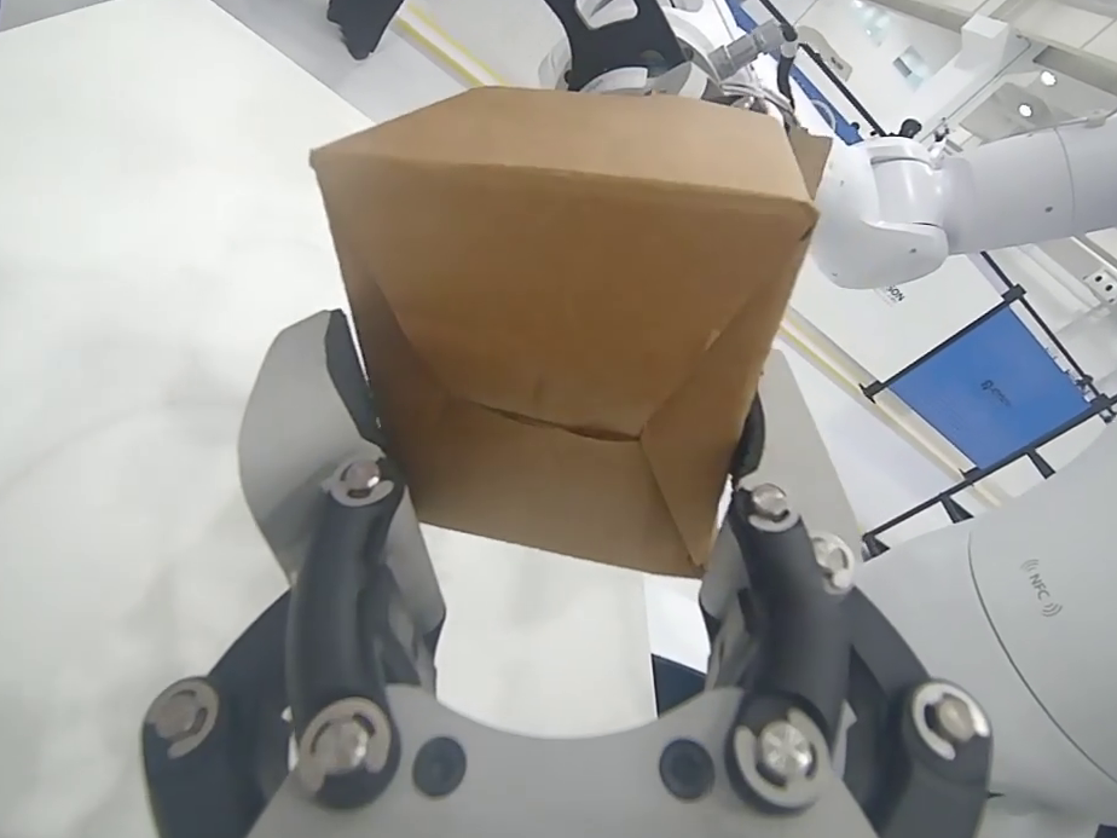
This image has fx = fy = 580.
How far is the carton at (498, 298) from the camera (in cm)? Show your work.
True size ≈ 6.8 cm
Edges: (340, 265), (766, 356)
Apparent size = sqrt((766 - 340)^2 + (356 - 265)^2) = 436 px
Distance = focal length * true size / apparent size = 580 * 6.8 / 436 = 9.0 cm
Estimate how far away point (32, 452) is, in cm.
24.2
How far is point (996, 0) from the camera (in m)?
4.255
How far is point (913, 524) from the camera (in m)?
2.751
